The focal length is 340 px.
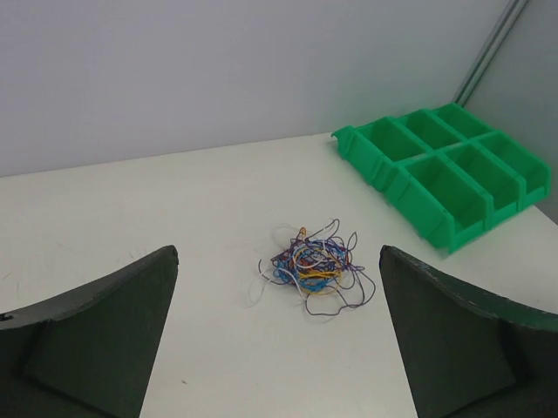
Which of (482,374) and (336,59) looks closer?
(482,374)

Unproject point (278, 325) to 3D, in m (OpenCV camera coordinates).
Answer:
(-0.003, 0.154, 0.476)

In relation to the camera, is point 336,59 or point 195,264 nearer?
point 195,264

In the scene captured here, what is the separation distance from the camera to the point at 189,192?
24.18 inches

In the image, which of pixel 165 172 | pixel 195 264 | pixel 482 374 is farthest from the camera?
pixel 165 172

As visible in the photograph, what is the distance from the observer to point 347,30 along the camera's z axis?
2.102ft

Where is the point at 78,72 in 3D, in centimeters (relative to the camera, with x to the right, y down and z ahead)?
(-30.2, -21.2, 50.5)

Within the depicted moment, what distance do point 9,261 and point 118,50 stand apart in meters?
0.341

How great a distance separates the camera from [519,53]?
2.554 ft

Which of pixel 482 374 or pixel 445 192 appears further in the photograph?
pixel 445 192

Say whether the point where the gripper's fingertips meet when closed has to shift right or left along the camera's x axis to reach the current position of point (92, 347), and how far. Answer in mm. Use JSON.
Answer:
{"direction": "left", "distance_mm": 45}

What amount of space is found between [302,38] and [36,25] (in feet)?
1.330

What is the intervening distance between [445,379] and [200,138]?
2.159 ft

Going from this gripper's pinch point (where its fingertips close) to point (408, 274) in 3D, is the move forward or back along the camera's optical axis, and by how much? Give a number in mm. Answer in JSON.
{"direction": "back", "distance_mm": 33}

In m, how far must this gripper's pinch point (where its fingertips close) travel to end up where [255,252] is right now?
0.407

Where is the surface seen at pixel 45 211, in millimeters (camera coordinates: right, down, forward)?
(-373, -5, 537)

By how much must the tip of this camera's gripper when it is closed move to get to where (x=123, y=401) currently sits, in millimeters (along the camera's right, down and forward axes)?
(-45, 38, -50)

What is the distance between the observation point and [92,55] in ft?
1.628

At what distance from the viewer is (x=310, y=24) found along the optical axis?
601 mm

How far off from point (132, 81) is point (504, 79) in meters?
0.835

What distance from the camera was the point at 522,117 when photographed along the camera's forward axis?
0.802 meters

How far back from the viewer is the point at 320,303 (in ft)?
1.673

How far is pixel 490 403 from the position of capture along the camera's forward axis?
72 millimetres

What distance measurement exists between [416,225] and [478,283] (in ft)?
0.465

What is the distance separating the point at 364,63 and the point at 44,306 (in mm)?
752

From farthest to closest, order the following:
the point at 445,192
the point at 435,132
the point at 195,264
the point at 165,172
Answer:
the point at 435,132 > the point at 445,192 > the point at 165,172 > the point at 195,264

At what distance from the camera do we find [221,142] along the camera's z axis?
71.2cm
